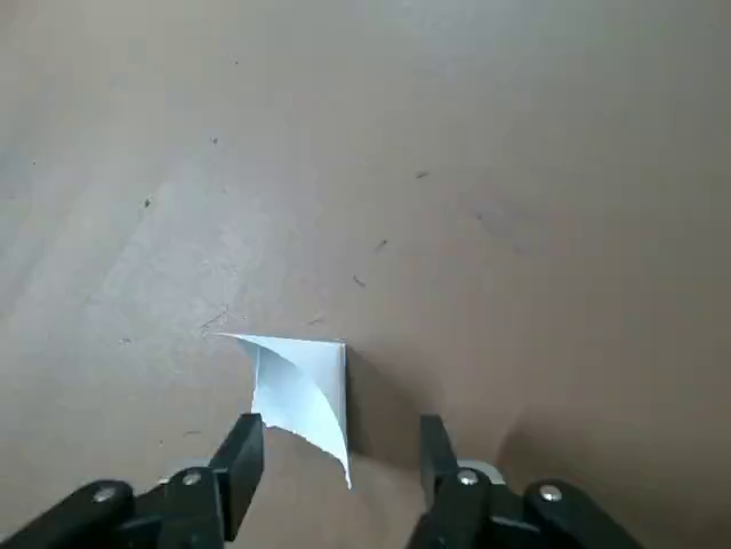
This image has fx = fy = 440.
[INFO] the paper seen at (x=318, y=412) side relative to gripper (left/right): left
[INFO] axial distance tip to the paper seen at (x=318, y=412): 0.031 metres
